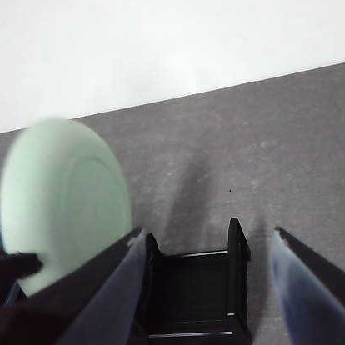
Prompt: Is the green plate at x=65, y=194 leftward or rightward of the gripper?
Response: left

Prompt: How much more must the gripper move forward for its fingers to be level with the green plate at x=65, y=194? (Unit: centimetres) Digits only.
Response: 17.4

